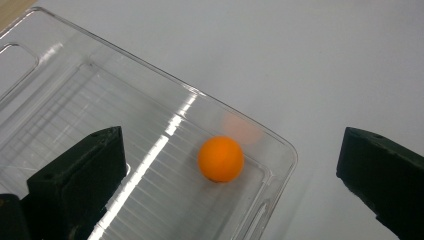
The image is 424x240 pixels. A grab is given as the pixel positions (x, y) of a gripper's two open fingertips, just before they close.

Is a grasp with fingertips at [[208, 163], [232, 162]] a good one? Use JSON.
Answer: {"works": false, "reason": "too_narrow"}

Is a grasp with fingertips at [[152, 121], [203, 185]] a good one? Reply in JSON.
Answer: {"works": false, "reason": "slips"}

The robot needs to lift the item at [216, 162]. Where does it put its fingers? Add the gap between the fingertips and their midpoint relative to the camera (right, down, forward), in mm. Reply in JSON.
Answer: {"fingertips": [[188, 163], [253, 162]], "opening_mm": 61, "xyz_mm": [8, 40, 204]}

